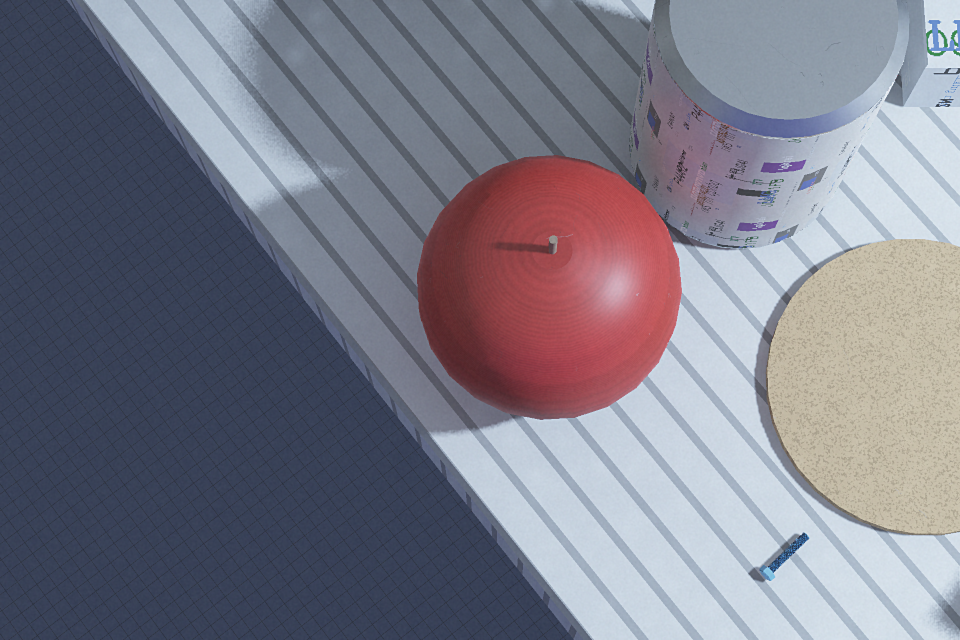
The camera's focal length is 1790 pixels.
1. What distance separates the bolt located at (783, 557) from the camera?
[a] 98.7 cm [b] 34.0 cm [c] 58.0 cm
[c]
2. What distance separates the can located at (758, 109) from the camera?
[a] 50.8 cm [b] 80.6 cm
[a]
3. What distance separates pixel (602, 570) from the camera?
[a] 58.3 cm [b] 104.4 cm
[a]
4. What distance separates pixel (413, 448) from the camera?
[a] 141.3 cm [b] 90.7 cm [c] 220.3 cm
[a]
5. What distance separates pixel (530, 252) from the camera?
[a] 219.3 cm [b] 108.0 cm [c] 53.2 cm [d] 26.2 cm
[c]
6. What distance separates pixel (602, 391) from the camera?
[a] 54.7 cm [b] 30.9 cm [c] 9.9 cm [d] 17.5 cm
[a]
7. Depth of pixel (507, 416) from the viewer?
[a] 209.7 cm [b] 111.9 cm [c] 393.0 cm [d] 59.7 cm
[d]
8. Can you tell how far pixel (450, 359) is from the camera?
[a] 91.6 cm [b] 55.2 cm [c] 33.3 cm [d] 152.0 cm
[b]
